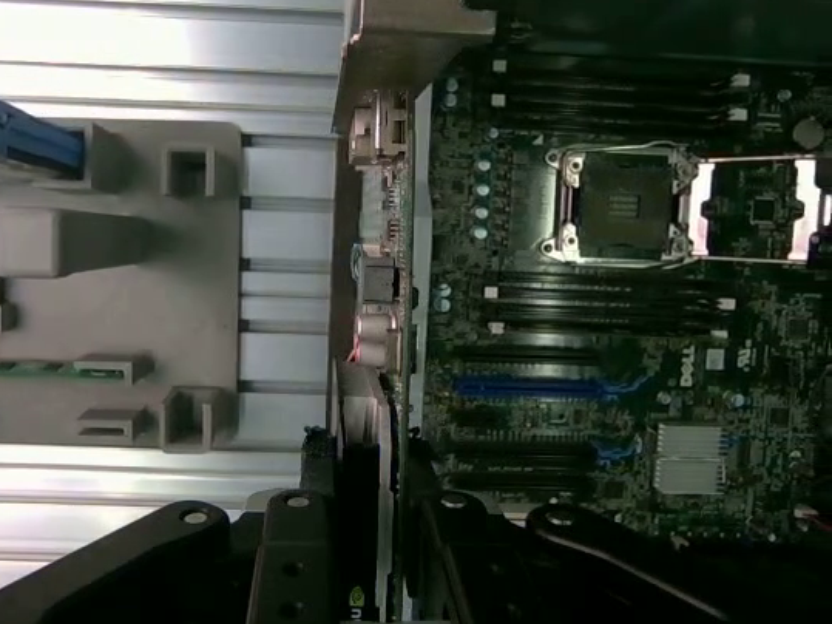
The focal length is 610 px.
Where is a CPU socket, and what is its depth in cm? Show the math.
Location: (624, 196)
Edges: (556, 206), (686, 206)
Apparent span = 686 - 556 = 130 px
Physical span ≈ 8.1 cm
Depth = focal length × physical span / apparent span = 610 × 8.1 / 130 = 38.0 cm
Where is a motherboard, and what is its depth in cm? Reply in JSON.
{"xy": [632, 317], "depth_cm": 38.2}
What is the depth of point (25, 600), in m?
0.08
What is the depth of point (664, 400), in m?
0.39
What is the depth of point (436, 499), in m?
0.11
